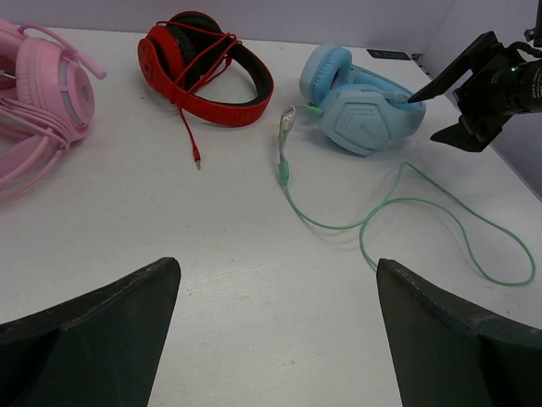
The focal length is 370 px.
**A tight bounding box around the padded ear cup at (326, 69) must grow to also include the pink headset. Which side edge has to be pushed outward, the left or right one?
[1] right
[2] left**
[2]

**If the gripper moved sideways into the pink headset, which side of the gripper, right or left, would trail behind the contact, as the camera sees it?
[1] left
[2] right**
[2]

